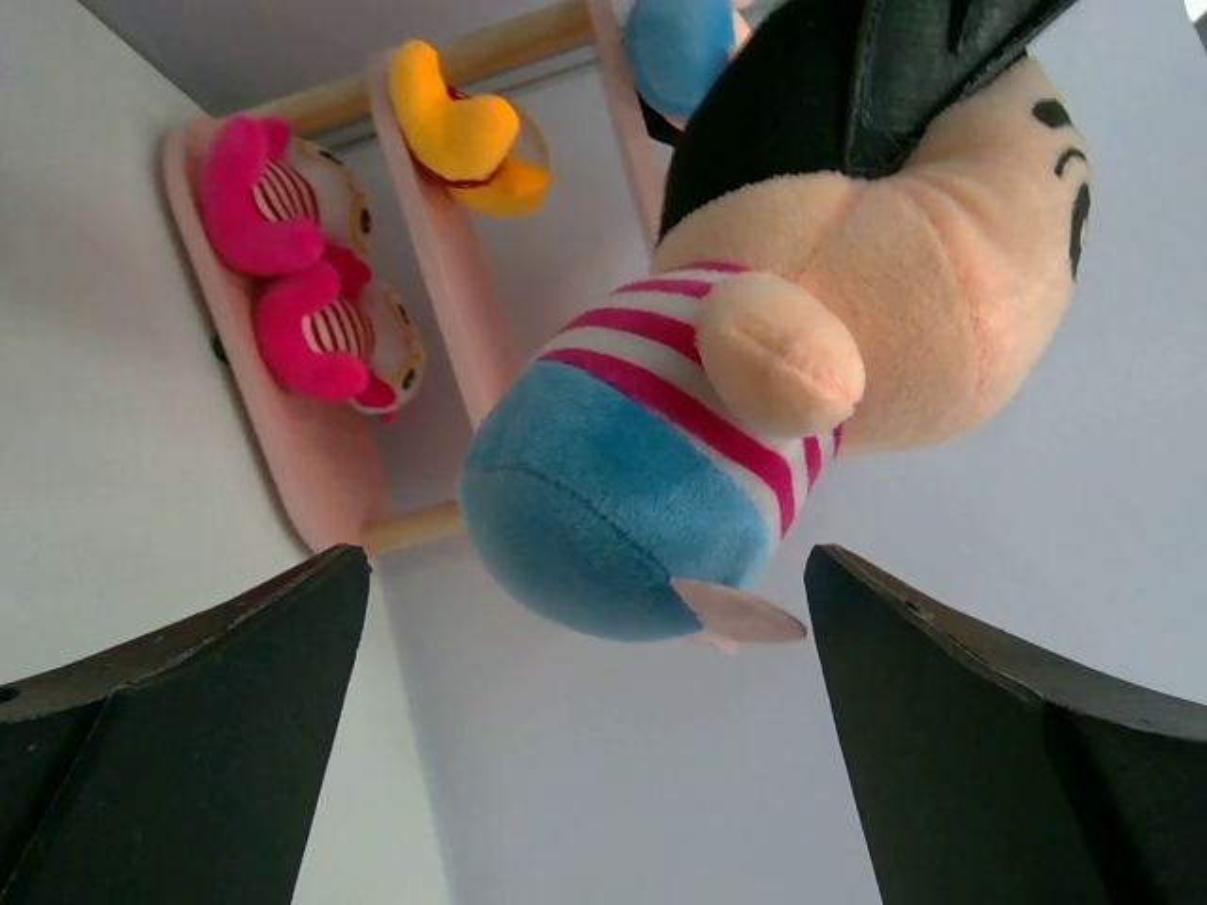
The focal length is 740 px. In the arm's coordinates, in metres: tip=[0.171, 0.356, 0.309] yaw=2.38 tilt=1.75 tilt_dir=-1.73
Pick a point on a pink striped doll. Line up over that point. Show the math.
Pink striped doll: at (857, 287)
Spot straight below the gripper: (585, 559)
Offset right in the picture ≈ -0.035 m (measured in the arm's xy plane; from this camera angle, the point appears right of the landing spot)
Offset up in the picture ≈ 0.008 m
Picture right, in the arm's axes = (cos(yaw), sin(yaw)) = (cos(2.38), sin(2.38)) = (-0.724, 0.690)
Picture up, in the arm's axes = (-sin(yaw), cos(yaw)) = (-0.690, -0.724)
Move = offset right * picture right + offset up * picture up = -0.035 * (-0.724, 0.690) + 0.008 * (-0.690, -0.724) = (0.020, -0.030) m
Target = tip + move = (0.171, 0.356) + (0.020, -0.030) = (0.191, 0.326) m
Distance to move = sqrt(0.020^2 + (-0.030)^2) = 0.036 m
Lined up before moving (within 0.02 m)? 0.036 >= 0.02, so no
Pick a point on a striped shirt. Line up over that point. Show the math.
Striped shirt: at (634, 344)
Spot straight below the gripper: (585, 559)
Offset right in the picture ≈ -0.038 m (measured in the arm's xy plane; from this camera angle, the point appears right of the landing spot)
Offset up in the picture ≈ 0.001 m
Picture right, in the arm's axes = (cos(yaw), sin(yaw)) = (cos(2.38), sin(2.38)) = (-0.724, 0.690)
Picture up, in the arm's axes = (-sin(yaw), cos(yaw)) = (-0.690, -0.724)
Move = offset right * picture right + offset up * picture up = -0.038 * (-0.724, 0.690) + 0.001 * (-0.690, -0.724) = (0.027, -0.027) m
Target = tip + move = (0.171, 0.356) + (0.027, -0.027) = (0.198, 0.329) m
Distance to move = sqrt(0.027^2 + (-0.027)^2) = 0.038 m
Lined up before moving (within 0.02 m)? 0.038 >= 0.02, so no
